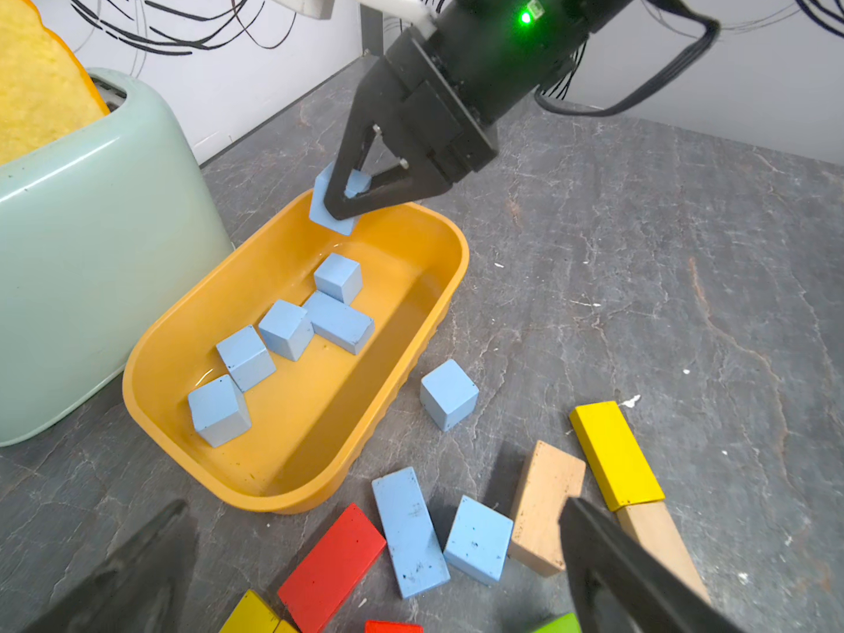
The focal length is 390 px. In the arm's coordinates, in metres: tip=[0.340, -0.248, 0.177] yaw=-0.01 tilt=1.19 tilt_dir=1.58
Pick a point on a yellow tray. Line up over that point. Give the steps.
Yellow tray: pixel (319, 405)
Where the gripper would land: (389, 590)
Gap right in the image ≈ -0.050 m
Gap up in the image ≈ 0.107 m
Image right, in the arm's axes = (cos(yaw), sin(yaw)) = (cos(-0.01), sin(-0.01)) = (1.000, -0.010)
Image up, in the arm's axes = (-sin(yaw), cos(yaw)) = (0.010, 1.000)
Move = gap right × image right + gap up × image up = -0.050 × (1.000, -0.010) + 0.107 × (0.010, 1.000) = (-0.049, 0.107) m
Goal = tip + move = (0.340, -0.248) + (-0.049, 0.107) = (0.291, -0.141) m
Length of the move = √((-0.049)² + 0.107²) = 0.118 m
Already lined up (within 0.02 m)? 0.118 ≥ 0.02, so no
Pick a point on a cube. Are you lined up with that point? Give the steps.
Cube: pixel (479, 539)
Where the gripper would land: (389, 590)
Gap right in the image ≈ 0.051 m
Gap up in the image ≈ 0.019 m
Image right, in the arm's axes = (cos(yaw), sin(yaw)) = (cos(-0.01), sin(-0.01)) = (1.000, -0.010)
Image up, in the arm's axes = (-sin(yaw), cos(yaw)) = (0.010, 1.000)
Move = gap right × image right + gap up × image up = 0.051 × (1.000, -0.010) + 0.019 × (0.010, 1.000) = (0.051, 0.018) m
Goal = tip + move = (0.340, -0.248) + (0.051, 0.018) = (0.391, -0.230) m
Length of the move = √(0.051² + 0.018²) = 0.054 m
Lined up (within 0.02 m)? 0.054 ≥ 0.02, so no
